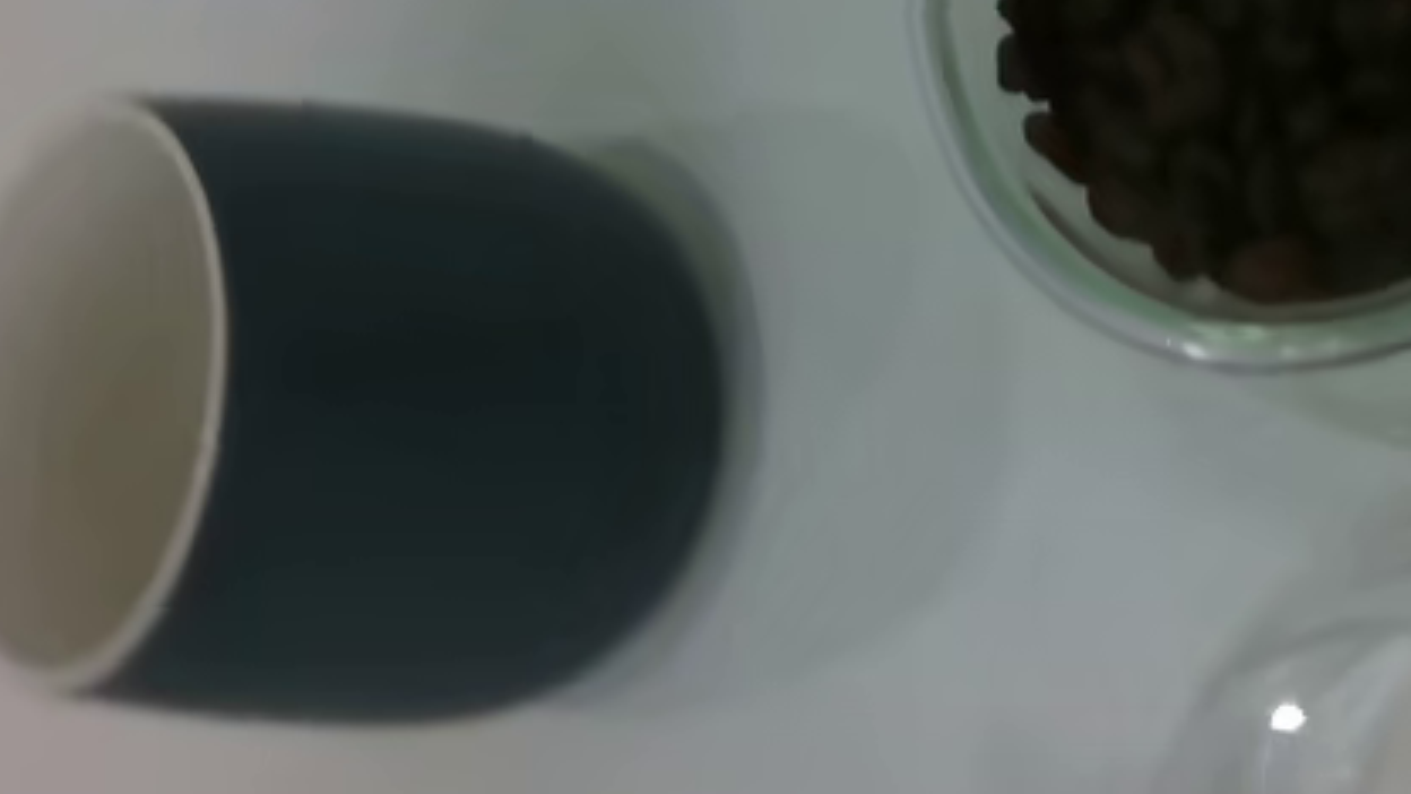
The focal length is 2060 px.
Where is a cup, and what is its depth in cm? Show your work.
Location: (330, 402)
Endpoints: (300, 717), (355, 109)
Span in the image = √((355 - 300)² + (717 - 109)²) = 610 px
True span ≈ 8.7 cm
Depth = focal length × true span / span in the image = 2060 × 8.7 / 610 = 29.4 cm
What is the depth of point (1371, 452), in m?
0.254
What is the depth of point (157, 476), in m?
0.305
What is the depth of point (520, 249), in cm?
29.9
